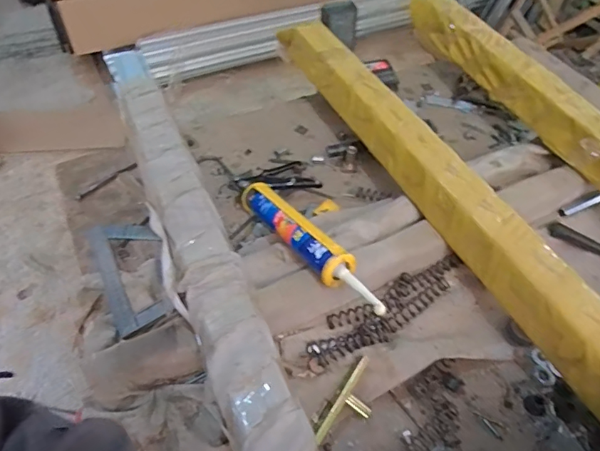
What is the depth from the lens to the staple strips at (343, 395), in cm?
62.3
